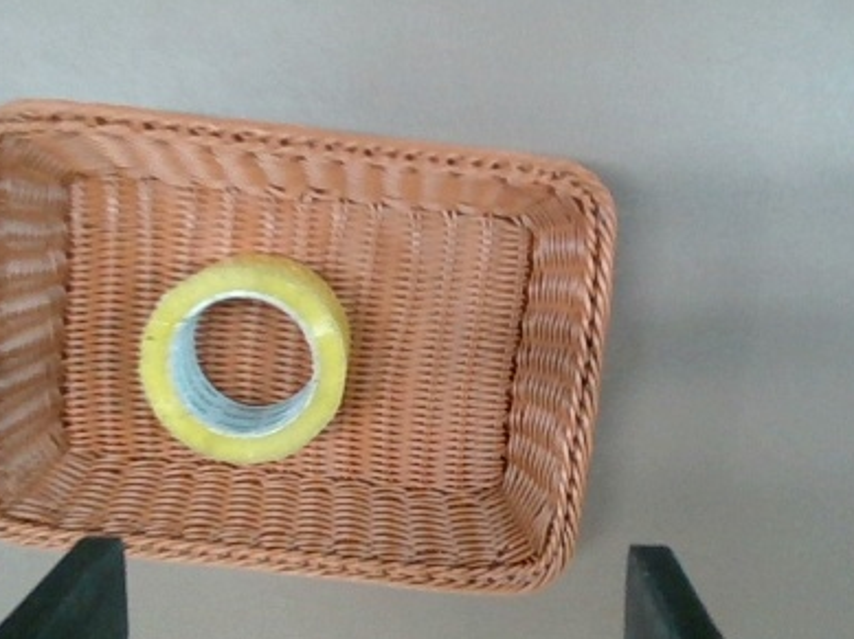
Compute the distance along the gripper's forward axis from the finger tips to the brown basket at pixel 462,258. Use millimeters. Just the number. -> 352
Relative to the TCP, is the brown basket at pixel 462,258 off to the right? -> yes
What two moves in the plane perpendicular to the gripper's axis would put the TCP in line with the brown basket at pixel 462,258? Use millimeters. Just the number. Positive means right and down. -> (27, -38)
